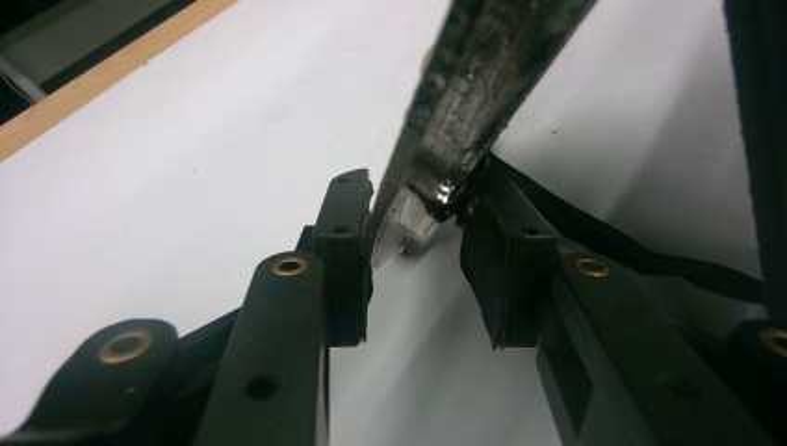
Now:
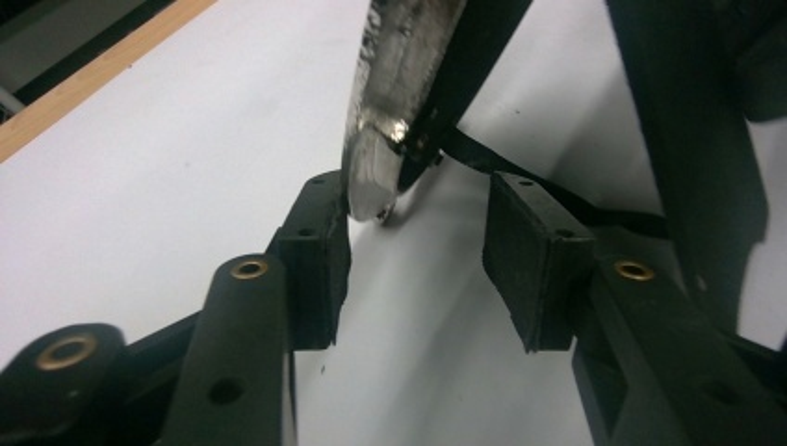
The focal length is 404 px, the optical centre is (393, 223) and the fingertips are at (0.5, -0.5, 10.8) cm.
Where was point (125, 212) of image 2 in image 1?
[127, 217]
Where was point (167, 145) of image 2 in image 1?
[176, 148]
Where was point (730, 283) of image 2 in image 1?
out of view
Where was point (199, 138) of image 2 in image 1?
[209, 142]
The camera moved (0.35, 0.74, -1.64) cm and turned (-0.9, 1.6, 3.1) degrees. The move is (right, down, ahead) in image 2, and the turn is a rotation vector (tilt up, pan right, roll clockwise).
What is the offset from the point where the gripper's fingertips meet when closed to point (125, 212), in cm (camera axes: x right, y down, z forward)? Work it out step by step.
In image 1: (127, 217)
Lens distortion: small
With the camera's turn undone = (127, 217) rotated by (0.9, -1.6, -3.1) degrees = (110, 225)
Shift in x = 110 − 125 = -15 px
Pixels from centre = 110 − 393 = -283 px
Depth = (focal length × move right − pixels from centre × move ahead) ÷ shift = (404 × 0.35 − (-283) × (-1.64)) ÷ (-15) = (141.4 − 464.12) ÷ (-15) = -322.72 ÷ (-15) = 21.5 cm
Right of the camera = (x − centre x) × depth ÷ focal length = (125 − 393) × 21.5 ÷ 404 = -14.3 cm
Down from the camera = (y − centre y) × depth ÷ focal length = (212 − 223) × 21.5 ÷ 404 = -0.6 cm
Offset = (right, down, depth) − fingertips = (-14.3, -0.6, 21.5) − (0.5, -0.5, 10.8) = (-14.8, -0.1, 10.7) cm
Would the fingertips close on that exact spot? no
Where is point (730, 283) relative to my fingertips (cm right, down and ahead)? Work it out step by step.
In image 1: out of view, so can't triangulate
Depth by eye ≈ 10.5 cm
Right of the camera = (x − centre x) × depth ÷ focal length = (730 − 393) × 10.5 ÷ 404 = 8.8 cm
Down from the camera = (y − centre y) × depth ÷ focal length = (283 − 223) × 10.5 ÷ 404 = 1.6 cm
Offset = (right, down, depth) − fingertips = (8.8, 1.6, 10.5) − (0.5, -0.5, 10.8) = (8.3, 2.1, -0.3) cm
Would the fingertips close on that exact spot? no
